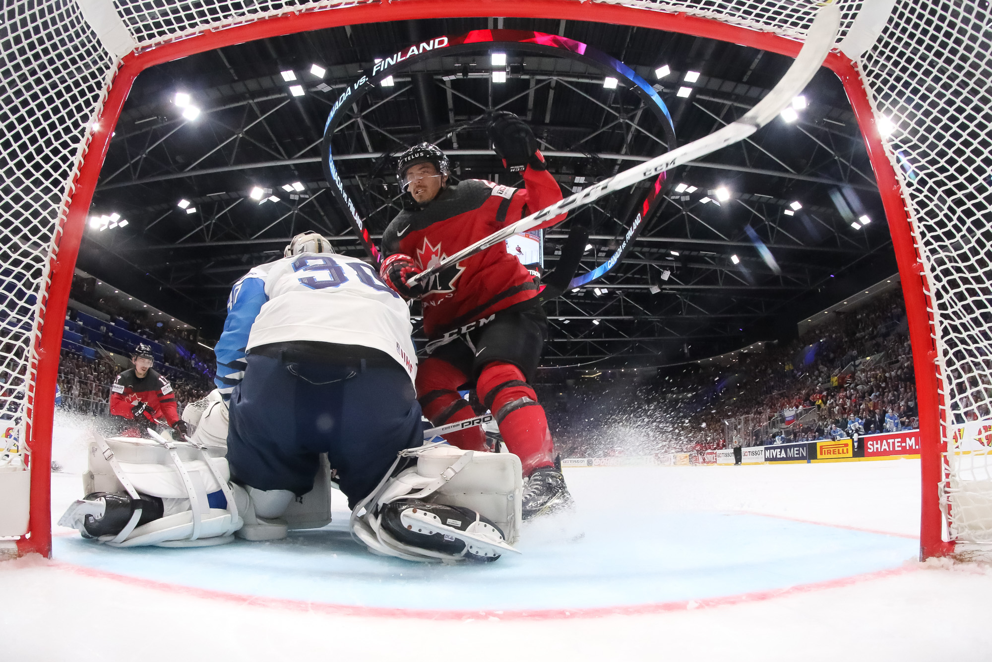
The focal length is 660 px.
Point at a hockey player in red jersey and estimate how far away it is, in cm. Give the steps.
Location: (478, 300)
Opposite edges: (433, 146), (526, 517)
Size in the image = sqrt((526 - 433)^2 + (517 - 146)^2) = 382 px
Real size ≈ 150.0 cm
Depth = focal length * real size / size in the image = 660 * 150.0 / 382 = 259.2 cm
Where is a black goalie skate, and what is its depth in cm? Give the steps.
Location: (444, 529)
Opposite edges: (382, 513), (518, 552)
Size in the image = sqrt((518 - 382)^2 + (552 - 513)^2) = 141 px
Real size ≈ 34.2 cm
Depth = focal length * real size / size in the image = 660 * 34.2 / 141 = 160.1 cm
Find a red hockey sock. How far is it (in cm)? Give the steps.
Location: (517, 414)
Opposite edges: (491, 363), (543, 466)
Size in the image = sqrt((543 - 491)^2 + (466 - 363)^2) = 115 px
Real size ≈ 38.0 cm
Depth = focal length * real size / size in the image = 660 * 38.0 / 115 = 218.1 cm
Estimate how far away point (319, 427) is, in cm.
171.2
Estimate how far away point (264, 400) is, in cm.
168.3
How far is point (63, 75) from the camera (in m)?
1.807
